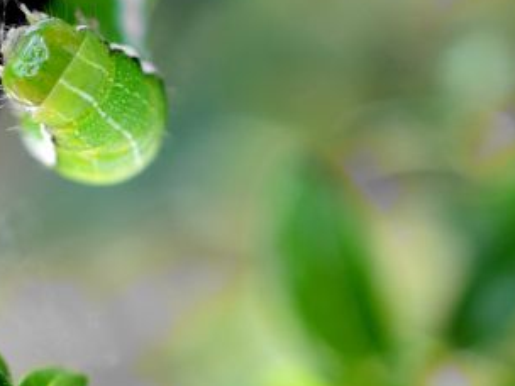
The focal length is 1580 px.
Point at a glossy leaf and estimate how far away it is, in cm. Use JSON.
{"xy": [329, 266], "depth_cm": 20.0}
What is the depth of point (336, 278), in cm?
19.9
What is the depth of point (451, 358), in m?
0.207
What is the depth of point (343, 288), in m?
0.199
